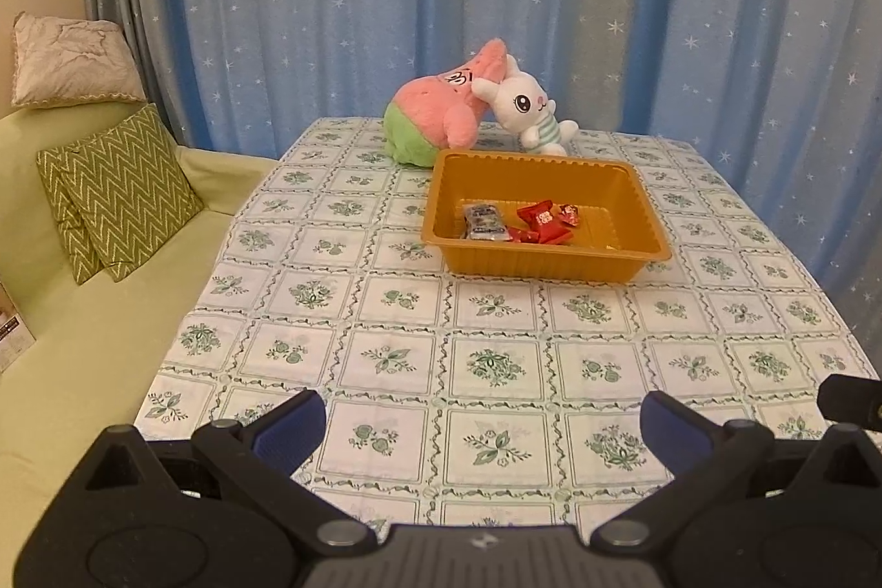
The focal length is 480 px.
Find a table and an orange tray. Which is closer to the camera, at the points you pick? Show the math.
Table: at (497, 359), depth ≈ 44.7 cm
Orange tray: at (549, 260), depth ≈ 51.4 cm
Compare the depths: 44.7 < 51.4
Answer: table
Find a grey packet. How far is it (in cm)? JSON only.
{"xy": [483, 221], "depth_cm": 54.3}
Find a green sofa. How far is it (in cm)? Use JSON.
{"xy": [77, 321], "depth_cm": 82.2}
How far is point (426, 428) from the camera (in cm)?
38.1
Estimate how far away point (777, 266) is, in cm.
59.7
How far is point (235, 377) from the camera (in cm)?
39.9
